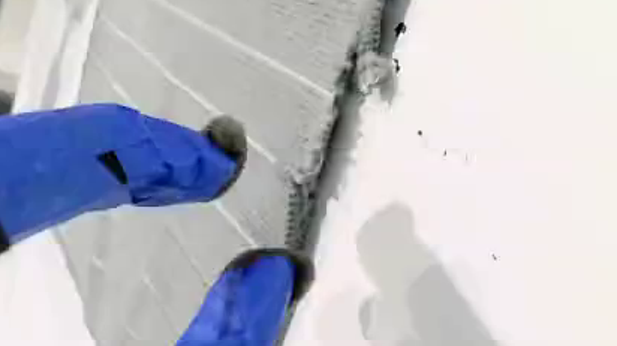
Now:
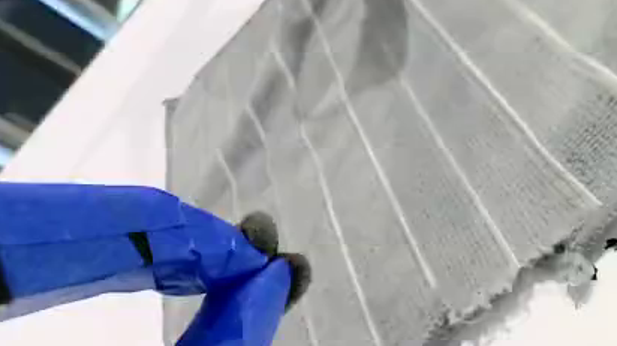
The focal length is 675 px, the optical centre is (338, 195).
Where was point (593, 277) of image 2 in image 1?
[397, 69]
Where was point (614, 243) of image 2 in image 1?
[401, 27]
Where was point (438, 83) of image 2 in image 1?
[228, 2]
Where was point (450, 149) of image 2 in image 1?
[253, 46]
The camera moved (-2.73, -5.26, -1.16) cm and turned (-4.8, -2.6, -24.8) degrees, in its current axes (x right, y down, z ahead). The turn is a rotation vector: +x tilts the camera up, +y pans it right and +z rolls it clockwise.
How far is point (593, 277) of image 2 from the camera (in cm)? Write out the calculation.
Same point in image 1: (397, 69)
Lens distortion: small
With the camera's turn undone = (397, 69) rotated by (4.8, 2.6, 24.8) degrees = (489, 54)
Parallax in y = 54 − 277 = -223 px
Pixels from centre = 54 − 195 = -141 px
Depth = (focal length × move down − pixels from centre × move ahead) / parallax = (675 × (-5.26) − (-141) × (-1.16)) / (-223) = (-3550.5 − 163.56) / (-223) = -3714.06 / (-223) = 16.7 cm
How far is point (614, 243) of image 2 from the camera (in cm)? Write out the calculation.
Same point in image 1: (401, 27)
Lens distortion: small
With the camera's turn undone = (401, 27) rotated by (4.8, 2.6, 24.8) degrees = (512, 16)
Parallax in y = 16 − 243 = -227 px
Pixels from centre = 16 − 195 = -179 px
Depth = (focal length × move down − pixels from centre × move ahead) / parallax = (675 × (-5.26) − (-179) × (-1.16)) / (-227) = (-3550.5 − 207.64) / (-227) = -3758.14 / (-227) = 16.6 cm
